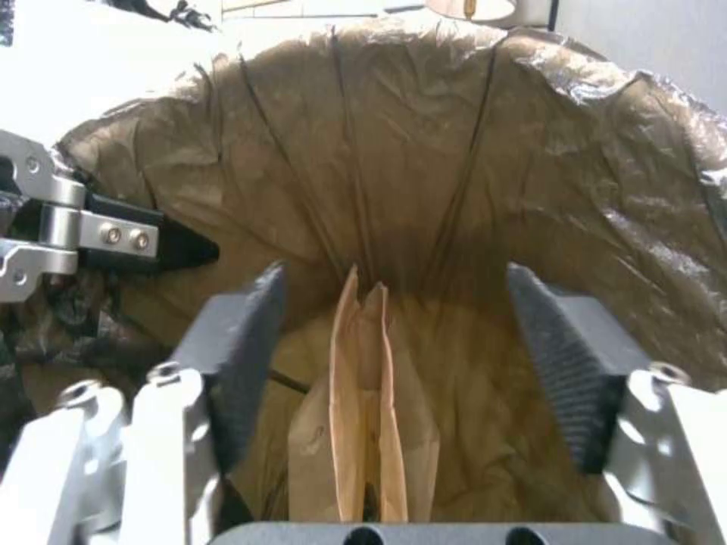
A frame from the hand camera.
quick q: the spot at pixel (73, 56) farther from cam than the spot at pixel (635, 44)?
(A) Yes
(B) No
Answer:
(B)
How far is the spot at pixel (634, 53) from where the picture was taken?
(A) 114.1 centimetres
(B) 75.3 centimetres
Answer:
(A)
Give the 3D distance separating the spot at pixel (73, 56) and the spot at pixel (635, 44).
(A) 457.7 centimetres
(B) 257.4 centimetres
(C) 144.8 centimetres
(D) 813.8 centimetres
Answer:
(C)
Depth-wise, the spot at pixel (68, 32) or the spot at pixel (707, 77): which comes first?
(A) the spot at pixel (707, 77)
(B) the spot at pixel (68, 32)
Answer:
(B)
